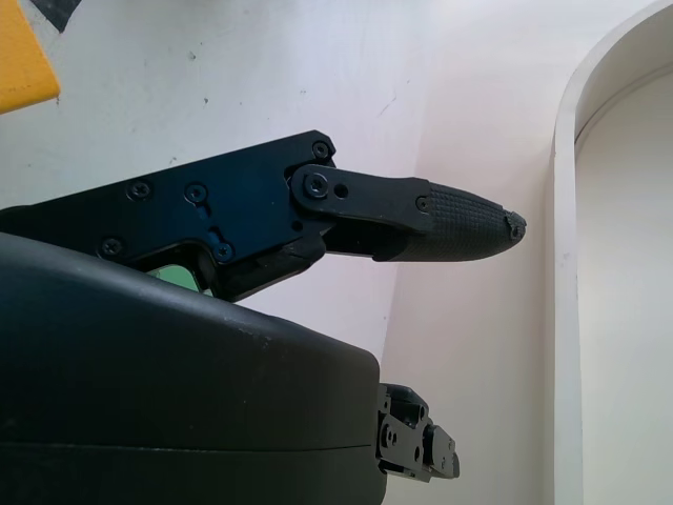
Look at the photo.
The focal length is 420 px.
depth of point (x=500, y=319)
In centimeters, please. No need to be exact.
approx. 67 cm
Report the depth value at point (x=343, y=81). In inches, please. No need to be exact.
approx. 18 in
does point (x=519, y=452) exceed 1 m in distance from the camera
nope
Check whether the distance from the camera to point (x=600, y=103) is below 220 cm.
yep
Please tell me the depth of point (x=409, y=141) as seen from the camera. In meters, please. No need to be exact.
approx. 0.72 m
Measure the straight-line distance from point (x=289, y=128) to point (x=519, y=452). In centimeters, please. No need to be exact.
approx. 55 cm
